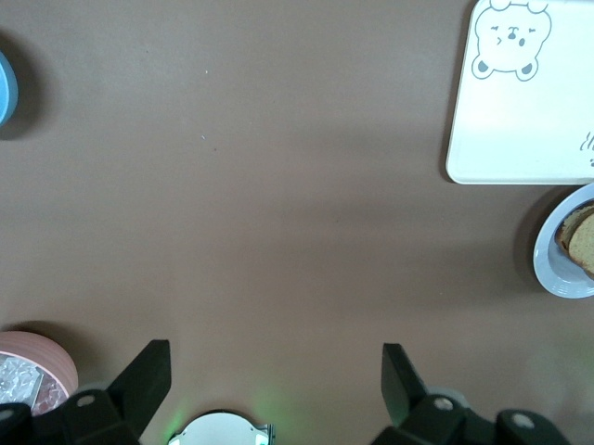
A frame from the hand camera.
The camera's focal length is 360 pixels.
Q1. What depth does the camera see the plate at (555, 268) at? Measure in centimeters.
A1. Approximately 63.5 centimeters.

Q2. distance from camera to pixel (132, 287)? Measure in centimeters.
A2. The camera is 56.9 centimeters from pixel (132, 287).

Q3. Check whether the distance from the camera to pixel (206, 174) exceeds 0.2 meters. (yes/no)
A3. Yes.

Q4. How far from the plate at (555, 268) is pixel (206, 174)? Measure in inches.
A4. Best guess: 24.4 inches.

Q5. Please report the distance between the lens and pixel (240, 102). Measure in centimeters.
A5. 49.7 centimeters, roughly.

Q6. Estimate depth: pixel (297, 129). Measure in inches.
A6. Around 20.4 inches.

